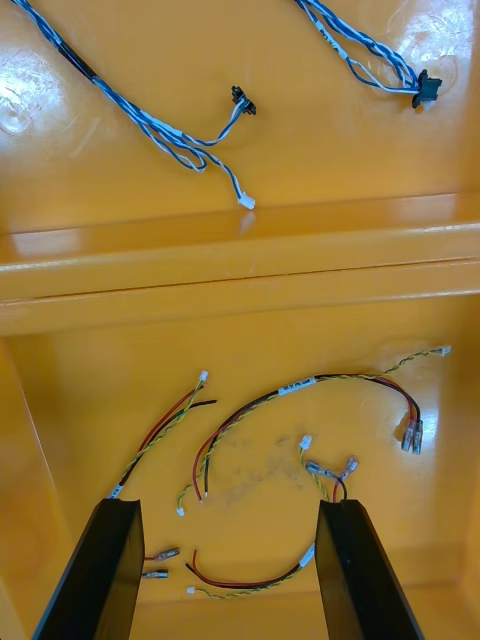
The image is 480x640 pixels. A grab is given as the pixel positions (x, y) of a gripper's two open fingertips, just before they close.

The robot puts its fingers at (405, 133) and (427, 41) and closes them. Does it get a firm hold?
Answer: Yes

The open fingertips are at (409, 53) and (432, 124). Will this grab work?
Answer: Yes

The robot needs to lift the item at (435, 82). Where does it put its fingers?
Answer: [[395, 141], [443, 33]]

